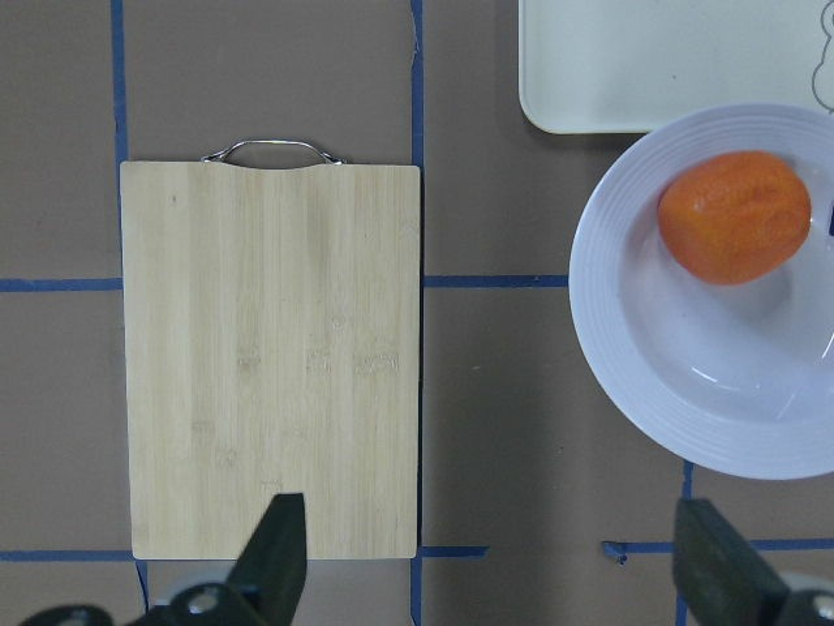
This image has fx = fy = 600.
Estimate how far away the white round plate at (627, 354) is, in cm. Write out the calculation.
True span ≈ 25.0 cm
Edge pixels: (701, 111), (701, 464)
Span in the image = 464 - 111 = 353 px
Distance = focal length * true span / span in the image = 600 * 25.0 / 353 = 42.5 cm
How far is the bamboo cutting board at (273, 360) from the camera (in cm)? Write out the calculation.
True span ≈ 24.7 cm
Edge pixels: (127, 360), (418, 360)
Span in the image = 418 - 127 = 291 px
Distance = focal length * true span / span in the image = 600 * 24.7 / 291 = 50.9 cm
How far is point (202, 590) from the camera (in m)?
0.105
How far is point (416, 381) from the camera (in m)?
0.517
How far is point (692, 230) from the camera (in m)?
0.402
